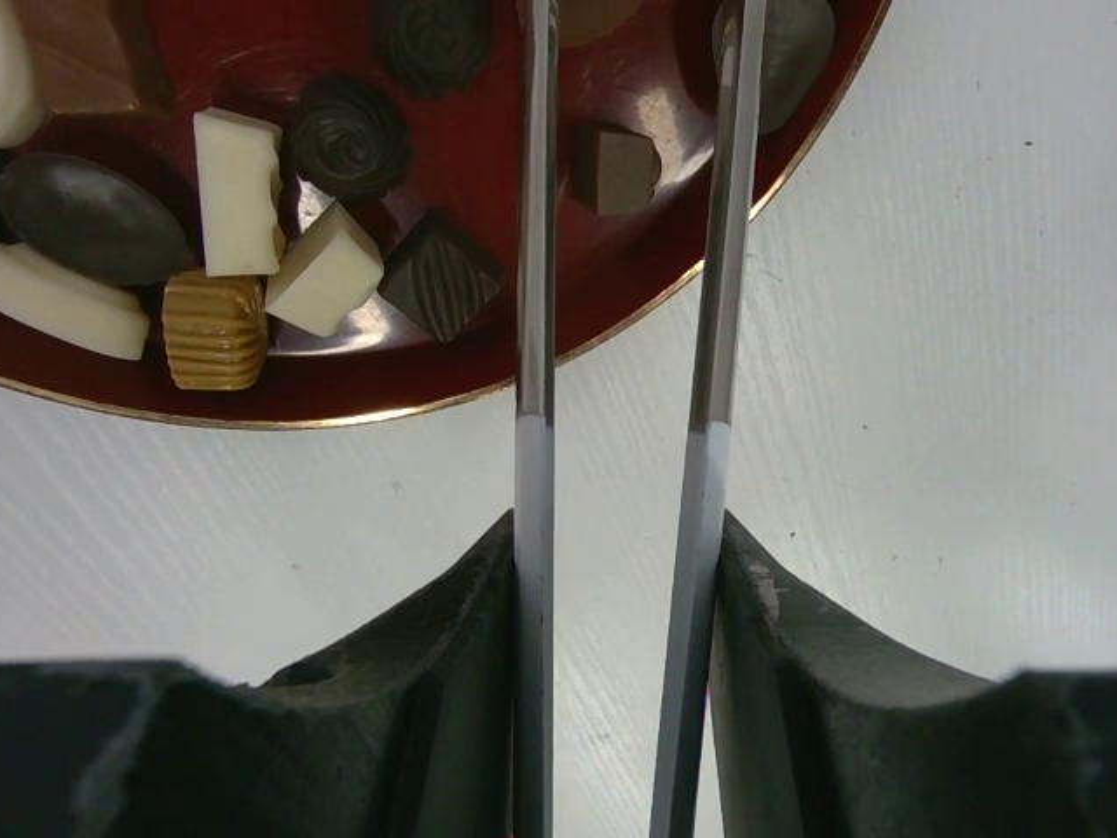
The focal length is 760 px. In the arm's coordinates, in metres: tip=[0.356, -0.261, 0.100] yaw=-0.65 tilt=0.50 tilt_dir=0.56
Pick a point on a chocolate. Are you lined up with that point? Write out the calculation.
Chocolate: pixel (79, 210)
Going straight down, the gripper lands at: (564, 367)
Offset right in the picture ≈ -0.110 m
Offset up in the picture ≈ 0.053 m
Picture right, in the arm's axes = (cos(yaw), sin(yaw)) = (cos(-0.65), sin(-0.65)) = (0.796, -0.605)
Picture up, in the arm's axes = (-sin(yaw), cos(yaw)) = (0.605, 0.796)
Move = offset right * picture right + offset up * picture up = -0.110 * (0.796, -0.605) + 0.053 * (0.605, 0.796) = (-0.055, 0.109) m
New position = tip + move = (0.356, -0.261) + (-0.055, 0.109) = (0.301, -0.152) m
Length of the move = sqrt((-0.055)^2 + 0.109^2) = 0.122 m
Lined up (within 0.02 m)? 0.122 >= 0.02, so no
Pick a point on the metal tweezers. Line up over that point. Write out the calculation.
Metal tweezers: pixel (705, 463)
Going straight down, the gripper lands at: (564, 367)
Offset right in the picture ≈ 0.007 m
Offset up in the picture ≈ 0.028 m, ignoring height (the point only appears below the landing spot because of the viewpoint)
Picture right, in the arm's axes = (cos(yaw), sin(yaw)) = (cos(-0.65), sin(-0.65)) = (0.796, -0.605)
Picture up, in the arm's axes = (-sin(yaw), cos(yaw)) = (0.605, 0.796)
Move = offset right * picture right + offset up * picture up = 0.007 * (0.796, -0.605) + 0.028 * (0.605, 0.796) = (0.023, 0.018) m
New position = tip + move = (0.356, -0.261) + (0.023, 0.018) = (0.379, -0.243) m
Length of the move = sqrt(0.023^2 + 0.018^2) = 0.029 m
Lined up before moving (within 0.02 m)? 0.029 >= 0.02, so no
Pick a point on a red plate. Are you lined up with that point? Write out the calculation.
Red plate: pixel (243, 48)
Going straight down, the gripper lands at: (564, 367)
Offset right in the picture ≈ -0.074 m
Offset up in the picture ≈ 0.087 m
Picture right, in the arm's axes = (cos(yaw), sin(yaw)) = (cos(-0.65), sin(-0.65)) = (0.796, -0.605)
Picture up, in the arm's axes = (-sin(yaw), cos(yaw)) = (0.605, 0.796)
Move = offset right * picture right + offset up * picture up = -0.074 * (0.796, -0.605) + 0.087 * (0.605, 0.796) = (-0.006, 0.114) m
New position = tip + move = (0.356, -0.261) + (-0.006, 0.114) = (0.350, -0.147) m
Length of the move = sqrt((-0.006)^2 + 0.114^2) = 0.114 m
Lined up (within 0.02 m)? 0.114 >= 0.02, so no
